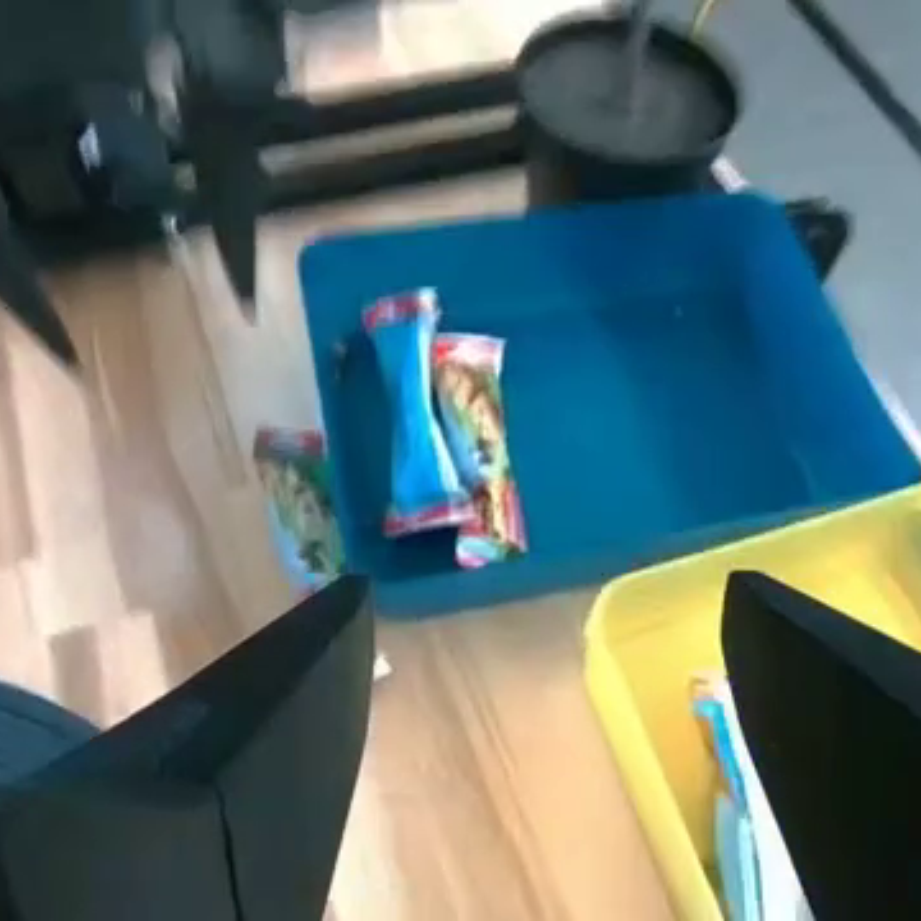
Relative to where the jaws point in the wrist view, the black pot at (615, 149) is 5.7 centimetres up.
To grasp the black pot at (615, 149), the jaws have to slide right.
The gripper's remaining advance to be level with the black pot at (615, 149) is 34.2 centimetres.
